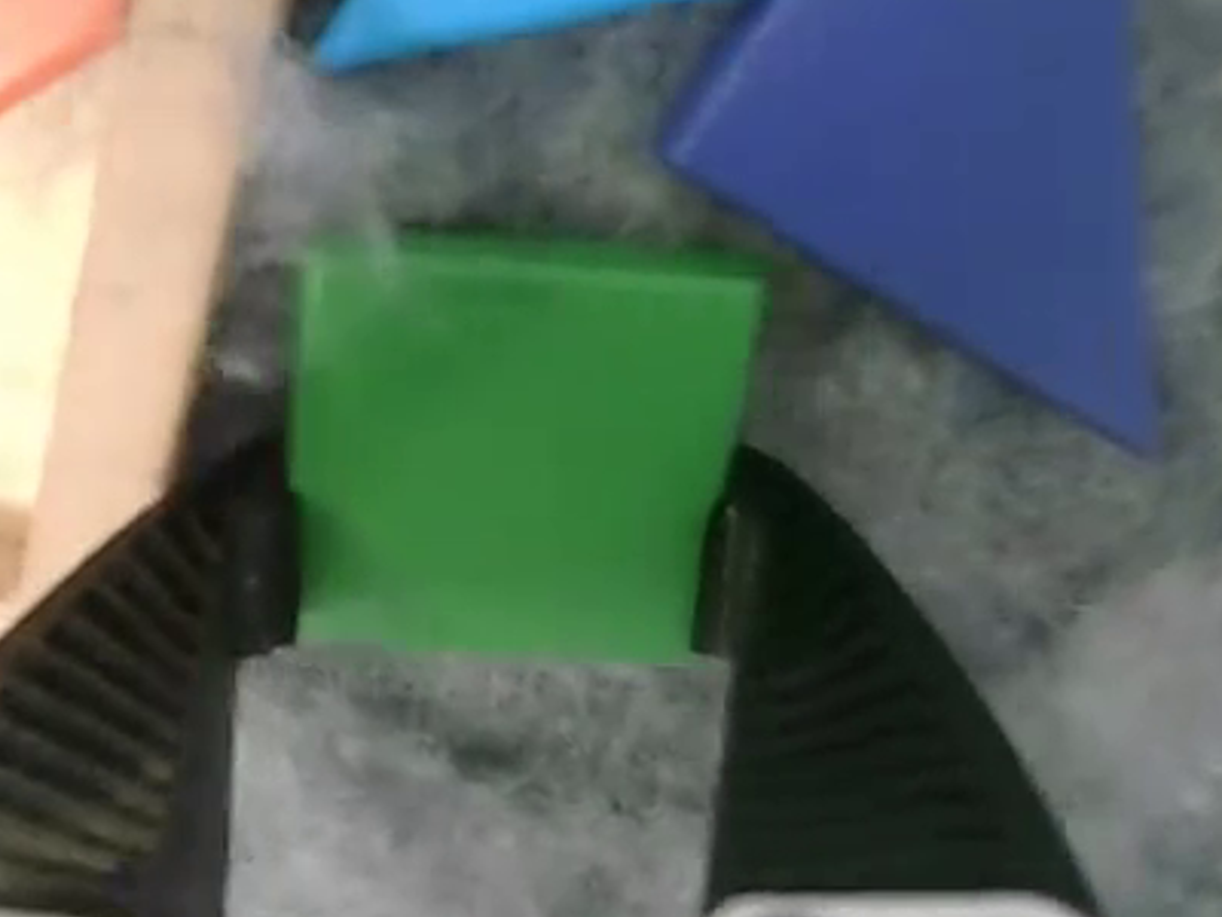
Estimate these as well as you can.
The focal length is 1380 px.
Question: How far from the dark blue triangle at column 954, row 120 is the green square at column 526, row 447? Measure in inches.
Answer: It's about 1.6 in.

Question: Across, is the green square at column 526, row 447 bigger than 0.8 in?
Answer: Yes

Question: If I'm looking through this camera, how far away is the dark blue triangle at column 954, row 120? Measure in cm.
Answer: 10.0 cm, roughly.

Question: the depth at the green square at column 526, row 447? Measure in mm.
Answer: The green square at column 526, row 447 sits about 110 mm away.

